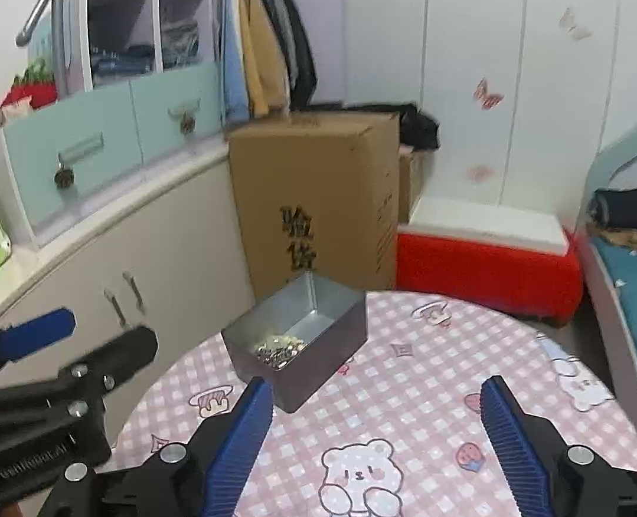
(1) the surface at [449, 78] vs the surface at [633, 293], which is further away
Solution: The surface at [449, 78].
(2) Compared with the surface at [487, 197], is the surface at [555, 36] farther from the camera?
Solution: No.
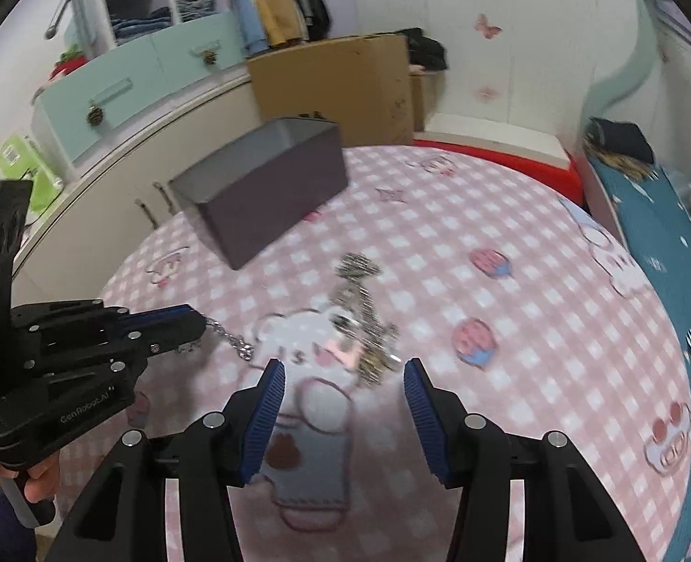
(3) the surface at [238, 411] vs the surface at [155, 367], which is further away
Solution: The surface at [155, 367].
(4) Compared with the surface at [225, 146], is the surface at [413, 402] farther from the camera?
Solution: No.
